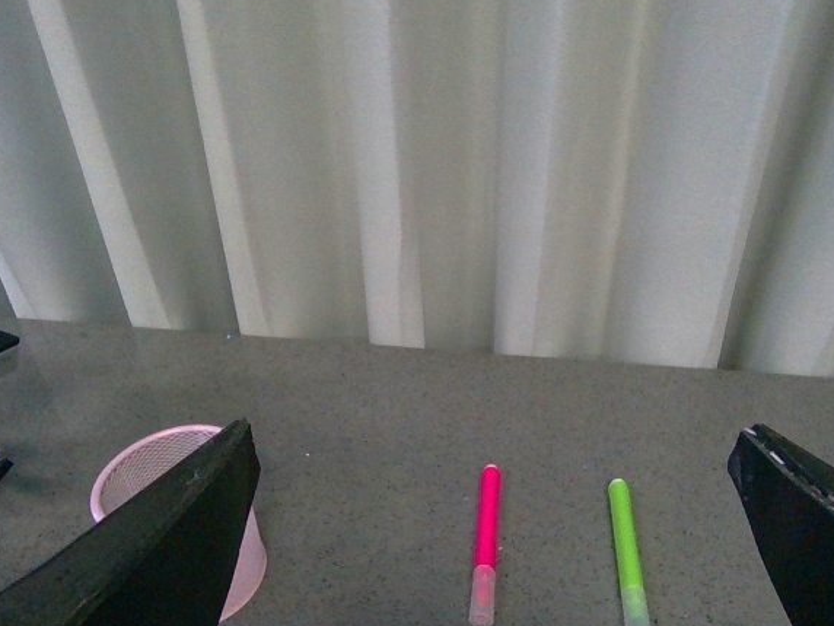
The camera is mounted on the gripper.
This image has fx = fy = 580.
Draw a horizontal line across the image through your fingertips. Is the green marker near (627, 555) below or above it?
The green marker near (627, 555) appears below the fingertips in the image.
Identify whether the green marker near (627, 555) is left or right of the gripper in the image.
The answer is right.
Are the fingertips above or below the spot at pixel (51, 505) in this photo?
The fingertips appear above the spot at pixel (51, 505) in the photo.
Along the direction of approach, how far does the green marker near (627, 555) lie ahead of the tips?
The green marker near (627, 555) is 18.4 cm ahead.
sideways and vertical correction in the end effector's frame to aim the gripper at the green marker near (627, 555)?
It's 12.2 cm right and 27.5 cm down.
